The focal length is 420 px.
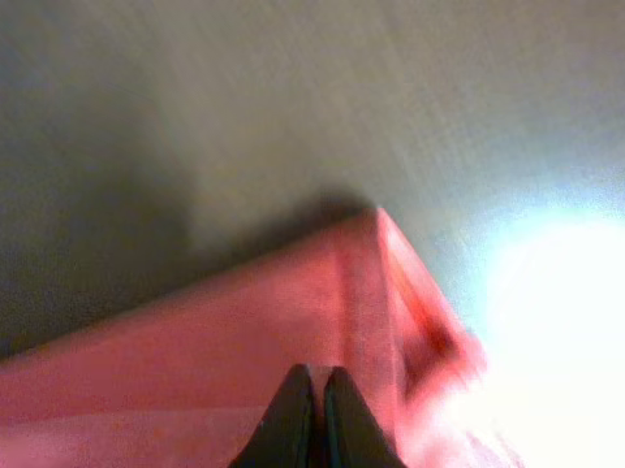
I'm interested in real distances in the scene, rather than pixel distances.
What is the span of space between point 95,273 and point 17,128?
2.68 inches

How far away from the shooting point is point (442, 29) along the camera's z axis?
157mm

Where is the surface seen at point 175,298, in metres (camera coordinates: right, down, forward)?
(-0.058, 0.027, 0.180)

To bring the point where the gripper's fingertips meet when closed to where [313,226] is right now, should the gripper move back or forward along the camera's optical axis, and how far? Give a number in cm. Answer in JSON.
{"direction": "forward", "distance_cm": 7.6}

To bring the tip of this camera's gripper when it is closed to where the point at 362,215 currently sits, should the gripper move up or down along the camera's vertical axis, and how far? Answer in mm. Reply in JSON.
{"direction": "up", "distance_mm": 42}

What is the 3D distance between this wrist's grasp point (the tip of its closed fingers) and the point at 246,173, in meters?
0.099

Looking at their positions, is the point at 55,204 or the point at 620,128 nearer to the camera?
the point at 620,128

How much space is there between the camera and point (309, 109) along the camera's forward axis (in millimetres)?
165

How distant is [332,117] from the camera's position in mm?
164

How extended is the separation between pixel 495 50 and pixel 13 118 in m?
0.194

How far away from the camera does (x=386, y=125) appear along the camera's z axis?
0.163 m

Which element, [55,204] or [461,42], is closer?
[461,42]

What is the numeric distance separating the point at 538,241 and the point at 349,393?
124 millimetres

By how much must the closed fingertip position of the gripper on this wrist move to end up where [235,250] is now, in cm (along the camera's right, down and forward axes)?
(-3.3, -2.8, 8.0)

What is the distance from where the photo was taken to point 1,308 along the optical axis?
18.7 centimetres

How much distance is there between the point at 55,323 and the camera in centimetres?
18.6

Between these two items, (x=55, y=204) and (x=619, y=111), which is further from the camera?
(x=55, y=204)

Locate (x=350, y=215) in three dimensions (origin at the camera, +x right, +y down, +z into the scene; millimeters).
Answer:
(15, -8, 169)

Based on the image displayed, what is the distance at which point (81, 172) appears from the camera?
17.5 centimetres

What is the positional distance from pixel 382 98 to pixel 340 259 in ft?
0.215

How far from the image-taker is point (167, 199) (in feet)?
0.570

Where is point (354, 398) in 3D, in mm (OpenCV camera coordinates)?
(8, 29, 75)

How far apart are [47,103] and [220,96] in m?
0.072

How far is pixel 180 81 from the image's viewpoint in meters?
0.166

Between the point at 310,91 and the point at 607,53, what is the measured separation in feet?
0.365
